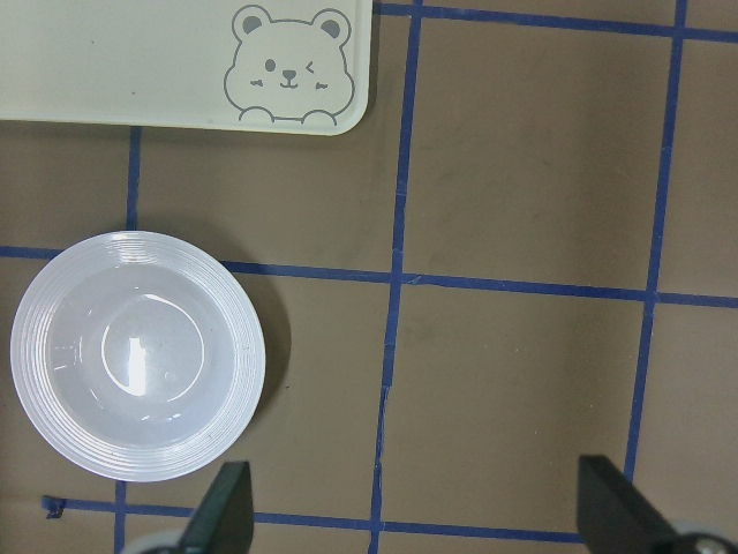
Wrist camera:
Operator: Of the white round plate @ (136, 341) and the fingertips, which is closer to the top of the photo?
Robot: The white round plate @ (136, 341) is closer to the top edge than the fingertips.
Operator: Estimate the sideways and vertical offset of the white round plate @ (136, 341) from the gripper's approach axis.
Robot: Move 23 cm to the left and 3 cm down.
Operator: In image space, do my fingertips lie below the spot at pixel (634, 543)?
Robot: No.
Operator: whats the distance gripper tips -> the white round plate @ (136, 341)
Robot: Something like 41 cm.
